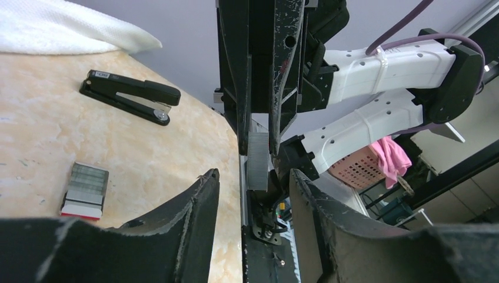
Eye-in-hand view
width (the black stapler located at [146, 98]): 5.6 cm.
